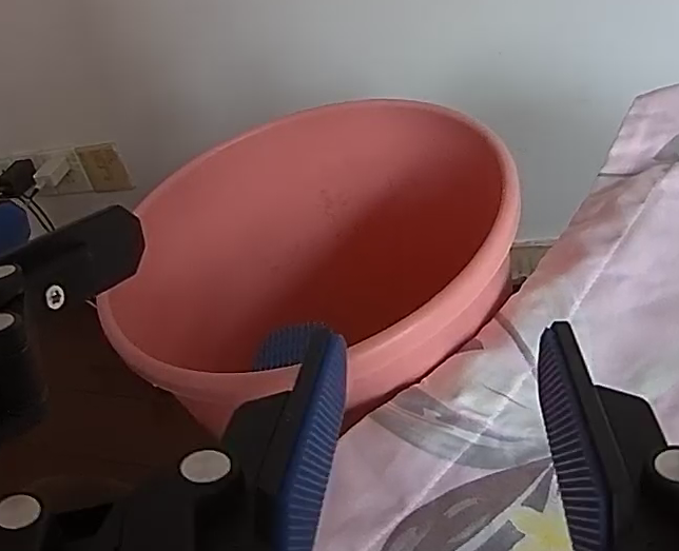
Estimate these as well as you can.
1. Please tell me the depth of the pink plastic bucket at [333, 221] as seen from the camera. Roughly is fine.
Around 445 millimeters.
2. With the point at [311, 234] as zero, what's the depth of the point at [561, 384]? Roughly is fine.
Around -346 millimeters.
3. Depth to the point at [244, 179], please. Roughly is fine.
Around 418 millimeters.
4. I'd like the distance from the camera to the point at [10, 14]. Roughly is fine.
Around 874 millimeters.
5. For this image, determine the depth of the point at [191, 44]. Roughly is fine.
Around 835 millimeters.
